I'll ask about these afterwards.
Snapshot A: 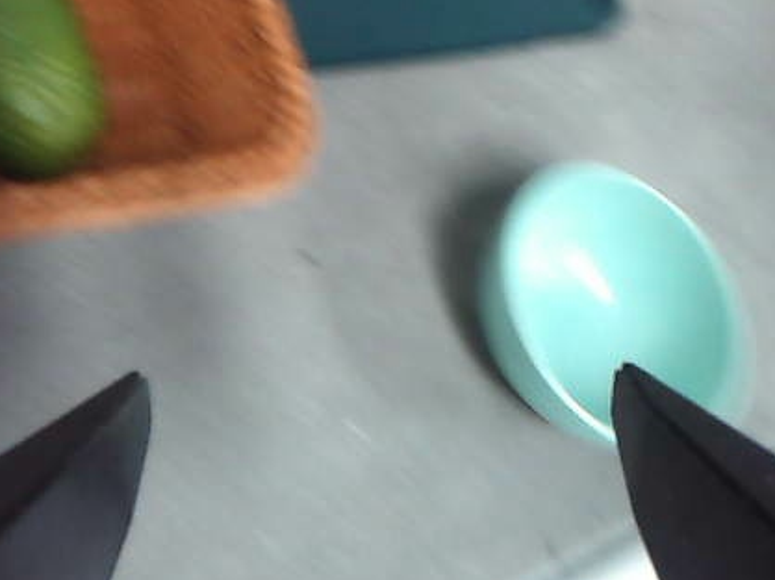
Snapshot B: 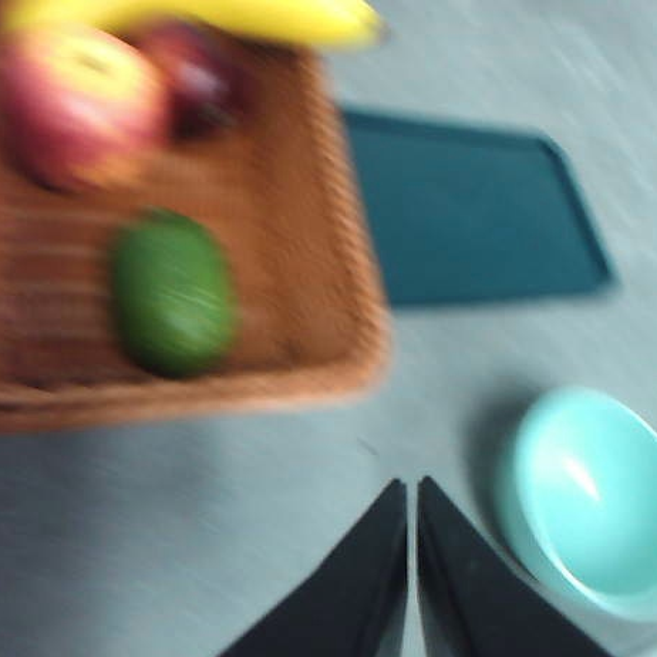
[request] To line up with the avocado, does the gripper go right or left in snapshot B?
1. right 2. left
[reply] 2
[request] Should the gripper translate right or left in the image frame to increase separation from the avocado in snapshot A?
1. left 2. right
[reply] 2
